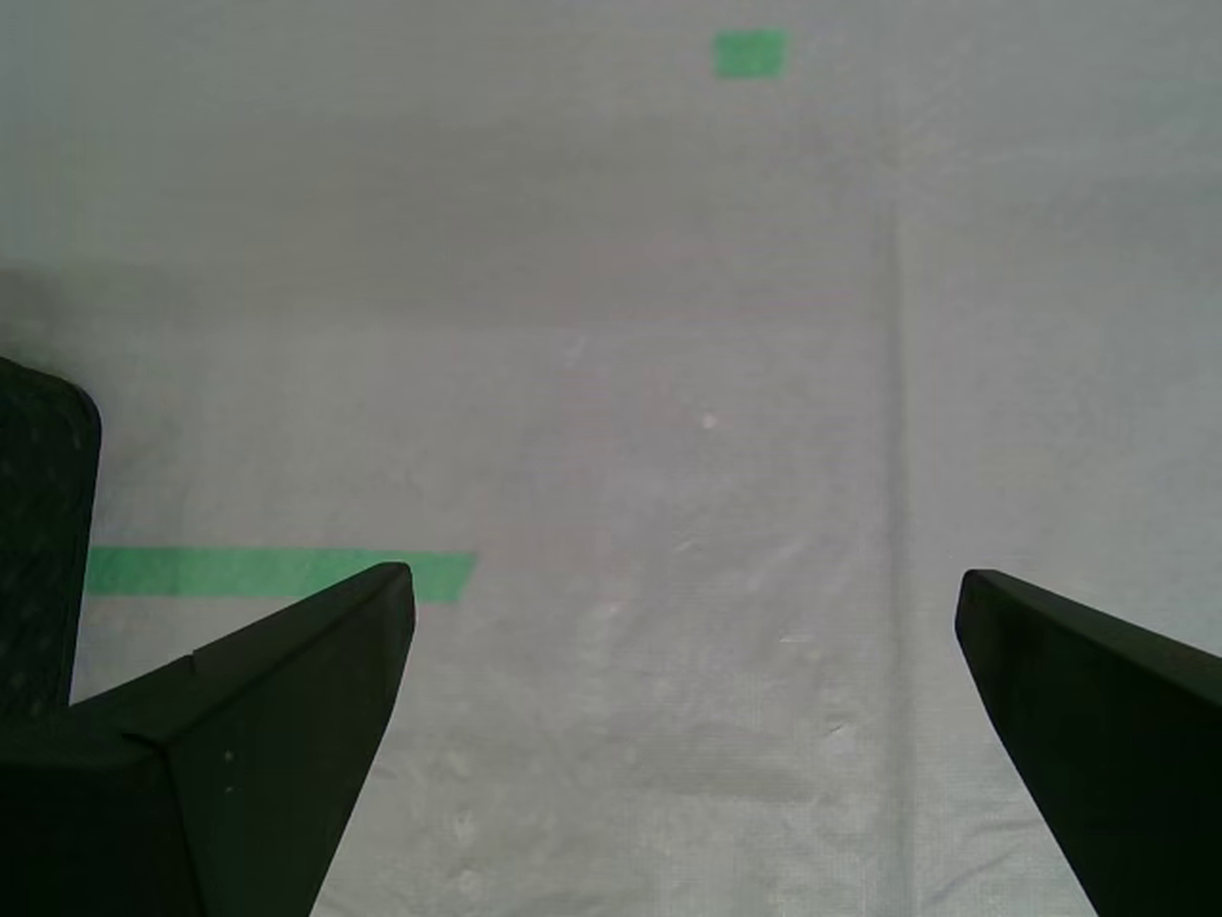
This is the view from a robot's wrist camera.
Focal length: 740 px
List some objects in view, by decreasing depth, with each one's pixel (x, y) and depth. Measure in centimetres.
green tape strip: [737, 54]; 29.8 cm
green tape strip: [440, 577]; 28.2 cm
black textured object: [50, 430]; 26.7 cm

